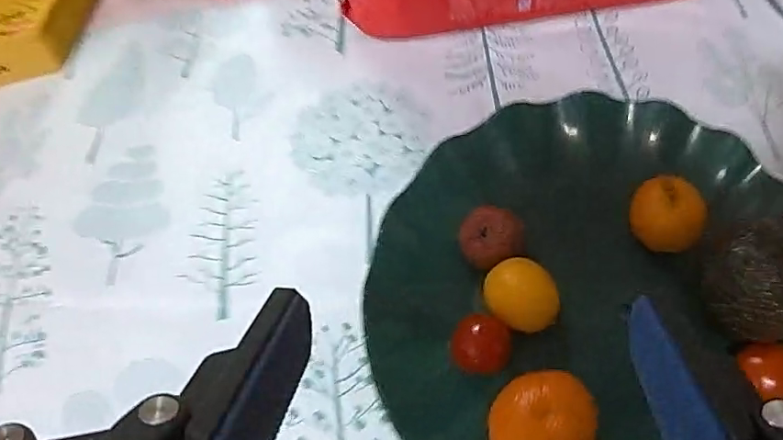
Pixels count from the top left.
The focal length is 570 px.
Operator: is the smooth yellow-orange fruit @ (520, 293) too wide for a gripper opening of 2 cm? (yes/no)
Robot: yes
Operator: Imagine someone sliding the yellow box @ (16, 28) over to the smooth yellow-orange fruit @ (520, 293). Right or left, in the image?
Robot: right
Operator: Horizontally, relative to the yellow box @ (16, 28), is the dark green plate @ (566, 164) left or right in the picture?
Robot: right
Operator: in the picture, is the dark green plate @ (566, 164) down or up relative to the smooth yellow-orange fruit @ (520, 293)?
Robot: up
Operator: In the frame, which way do you look from the smooth yellow-orange fruit @ (520, 293) to find the yellow box @ (16, 28): down or up?
Robot: up
